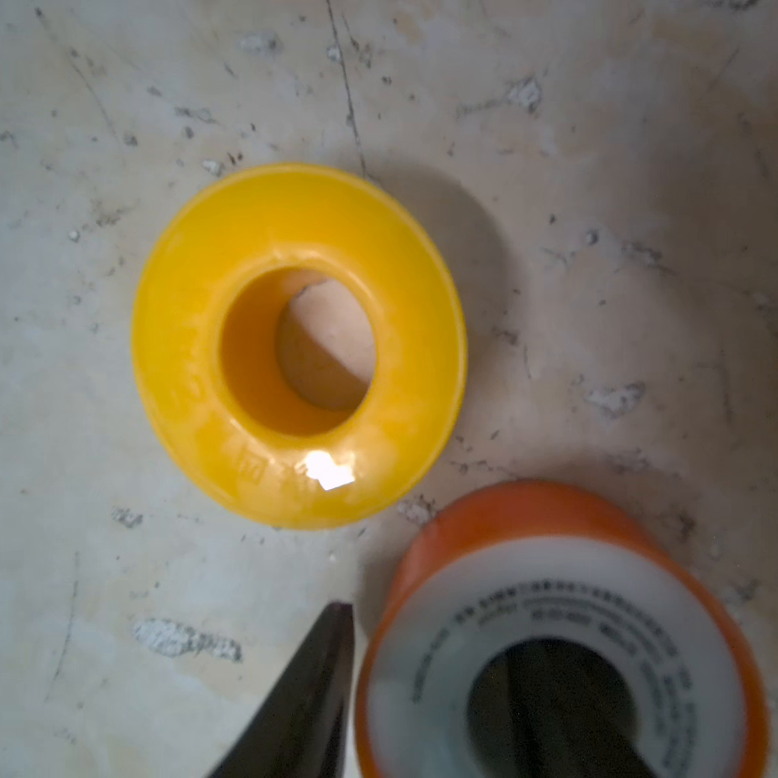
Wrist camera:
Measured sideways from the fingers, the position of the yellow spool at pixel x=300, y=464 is 0.019 m left.
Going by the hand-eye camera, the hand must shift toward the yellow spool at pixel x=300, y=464 up.
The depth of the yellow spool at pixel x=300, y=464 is 0.074 m.
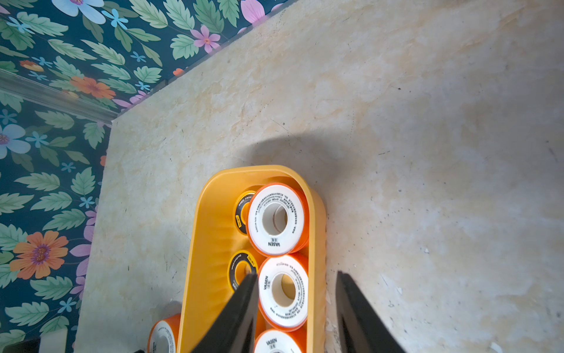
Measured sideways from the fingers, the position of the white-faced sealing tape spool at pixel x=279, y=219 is 0.012 m left.
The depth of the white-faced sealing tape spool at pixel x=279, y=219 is 0.216 m.
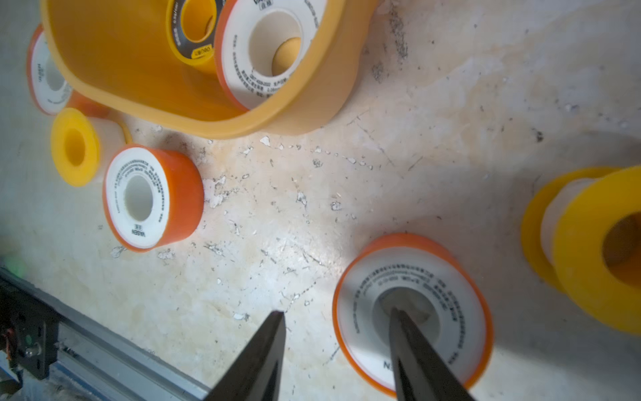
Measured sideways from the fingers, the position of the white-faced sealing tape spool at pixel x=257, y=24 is 0.040 m left.
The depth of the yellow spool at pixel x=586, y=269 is 0.080 m.
